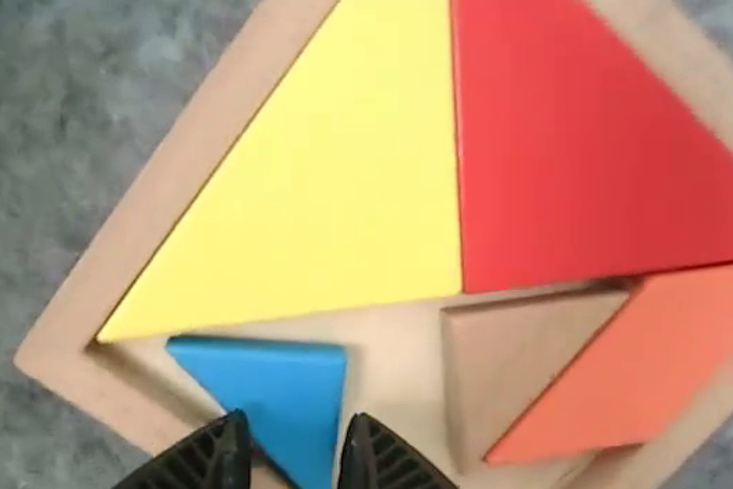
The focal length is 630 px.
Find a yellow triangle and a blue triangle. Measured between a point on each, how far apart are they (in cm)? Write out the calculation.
Yellow triangle: at (325, 212), depth ≈ 11.2 cm
Blue triangle: at (284, 383), depth ≈ 12.1 cm
Difference in the image plane ≈ 3.2 cm
Depth difference = 12.1 - 11.2 = 0.9 cm
Straight-line distance = sqrt(difference in the image plane^2 + depth difference^2) = sqrt(3.2^2 + 0.9^2) = 3.3 cm
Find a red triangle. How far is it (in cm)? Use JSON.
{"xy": [595, 177], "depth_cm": 11.2}
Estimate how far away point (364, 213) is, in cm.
11.2
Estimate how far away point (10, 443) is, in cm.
13.0
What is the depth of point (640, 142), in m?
0.111
